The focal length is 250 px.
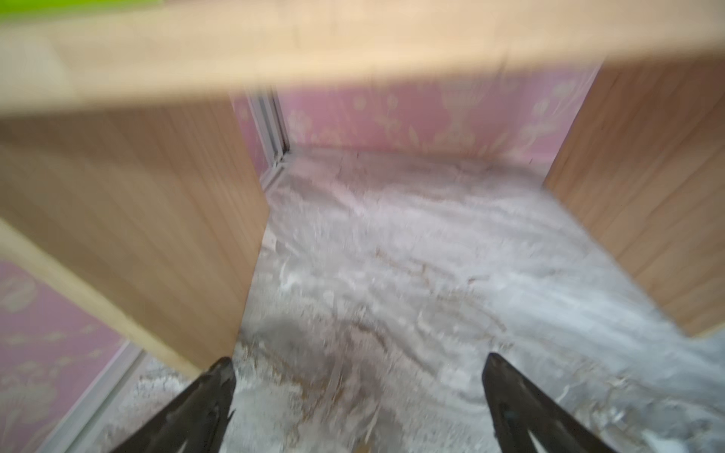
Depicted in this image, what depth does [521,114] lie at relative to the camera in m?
0.374

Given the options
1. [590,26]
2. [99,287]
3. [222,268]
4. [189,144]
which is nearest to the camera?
[590,26]

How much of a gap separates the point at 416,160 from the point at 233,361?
34.2 cm

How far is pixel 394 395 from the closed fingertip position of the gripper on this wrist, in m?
0.118

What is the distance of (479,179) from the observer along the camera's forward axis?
1.185 ft

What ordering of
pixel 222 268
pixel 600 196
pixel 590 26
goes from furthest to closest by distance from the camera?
pixel 600 196 → pixel 222 268 → pixel 590 26

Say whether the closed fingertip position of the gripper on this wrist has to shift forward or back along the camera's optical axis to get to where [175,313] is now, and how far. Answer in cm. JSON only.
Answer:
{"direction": "forward", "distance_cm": 5.8}

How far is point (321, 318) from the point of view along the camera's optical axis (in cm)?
23.1

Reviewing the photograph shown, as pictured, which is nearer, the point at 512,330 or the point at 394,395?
the point at 394,395

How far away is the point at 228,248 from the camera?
0.218 meters

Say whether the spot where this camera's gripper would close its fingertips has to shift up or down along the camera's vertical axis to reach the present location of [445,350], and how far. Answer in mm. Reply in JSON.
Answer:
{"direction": "down", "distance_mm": 47}

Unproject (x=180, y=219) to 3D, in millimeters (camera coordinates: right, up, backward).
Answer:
(-112, 2, -159)

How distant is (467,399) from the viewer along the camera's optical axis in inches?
7.21

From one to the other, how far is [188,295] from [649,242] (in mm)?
369

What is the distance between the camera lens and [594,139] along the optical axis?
267mm

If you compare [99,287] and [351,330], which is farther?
[351,330]

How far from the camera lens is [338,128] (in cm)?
43.8

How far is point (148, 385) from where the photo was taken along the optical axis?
201mm

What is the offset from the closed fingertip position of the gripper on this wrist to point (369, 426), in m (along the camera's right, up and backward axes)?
(0.006, -0.081, -0.080)

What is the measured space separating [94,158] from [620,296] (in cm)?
37.9

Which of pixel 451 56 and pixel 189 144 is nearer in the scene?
pixel 451 56

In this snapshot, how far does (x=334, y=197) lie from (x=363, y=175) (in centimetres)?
6.2

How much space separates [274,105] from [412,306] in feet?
1.283

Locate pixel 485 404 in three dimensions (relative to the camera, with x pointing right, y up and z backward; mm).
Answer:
(89, -122, -181)

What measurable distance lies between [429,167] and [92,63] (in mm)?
377

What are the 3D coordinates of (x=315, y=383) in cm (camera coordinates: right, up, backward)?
(-3.4, -11.6, -19.5)

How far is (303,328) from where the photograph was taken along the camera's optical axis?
22.6 cm
